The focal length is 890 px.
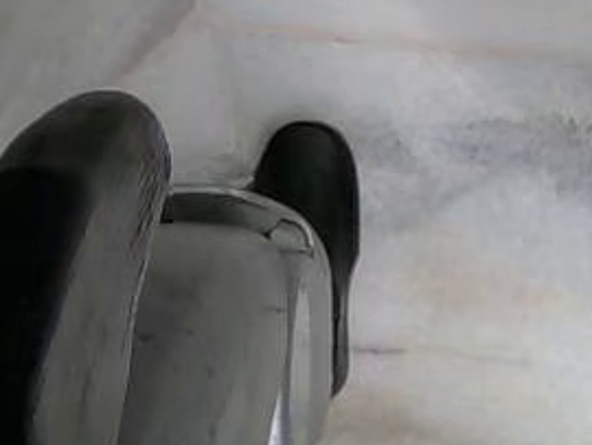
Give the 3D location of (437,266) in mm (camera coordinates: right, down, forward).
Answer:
(98, 29, 639)

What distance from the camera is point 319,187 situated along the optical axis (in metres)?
0.596

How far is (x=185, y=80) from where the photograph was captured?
0.619m

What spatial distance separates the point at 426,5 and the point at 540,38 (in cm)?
8.3

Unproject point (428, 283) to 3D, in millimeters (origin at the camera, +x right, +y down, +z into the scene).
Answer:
(92, 41, 641)

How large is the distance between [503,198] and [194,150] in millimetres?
220

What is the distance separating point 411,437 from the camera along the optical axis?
65.6 centimetres

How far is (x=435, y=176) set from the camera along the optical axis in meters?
0.631

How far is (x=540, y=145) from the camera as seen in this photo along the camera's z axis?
630 mm

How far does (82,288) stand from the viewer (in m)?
0.068

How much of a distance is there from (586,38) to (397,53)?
13.2 cm

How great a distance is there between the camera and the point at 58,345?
0.207ft

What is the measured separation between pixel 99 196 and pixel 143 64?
56.1cm

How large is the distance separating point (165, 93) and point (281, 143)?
9.0 cm

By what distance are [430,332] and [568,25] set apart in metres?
0.236

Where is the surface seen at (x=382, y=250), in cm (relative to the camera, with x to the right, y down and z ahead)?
(6.0, 1.9, 63.7)

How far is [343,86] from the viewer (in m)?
0.621

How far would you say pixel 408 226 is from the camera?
2.084 ft
